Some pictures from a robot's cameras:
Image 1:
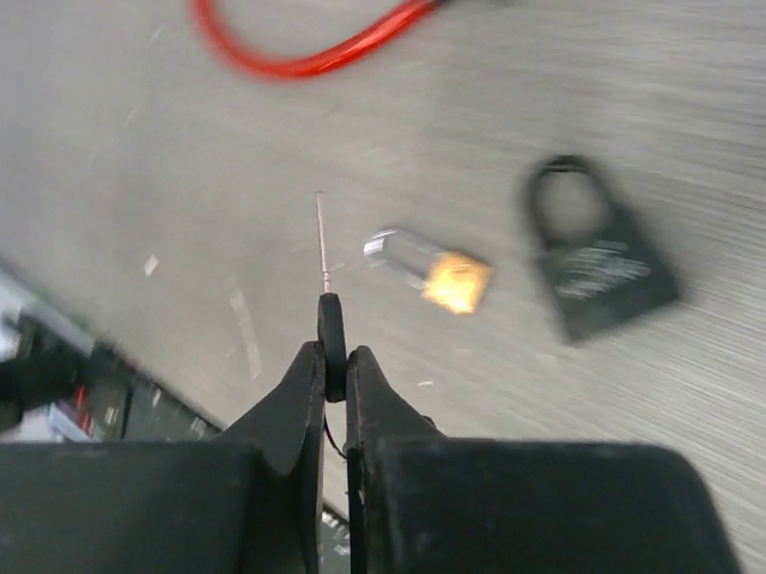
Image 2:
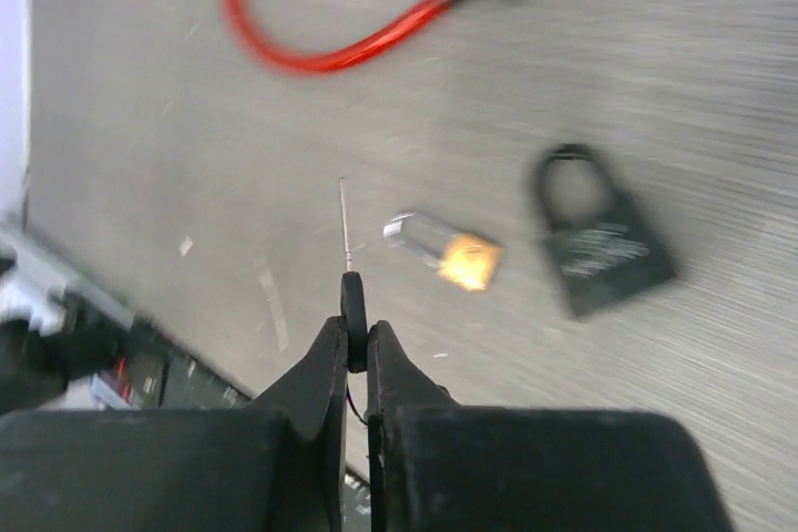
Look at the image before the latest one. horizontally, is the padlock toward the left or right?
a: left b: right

b

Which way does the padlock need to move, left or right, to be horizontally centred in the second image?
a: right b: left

b

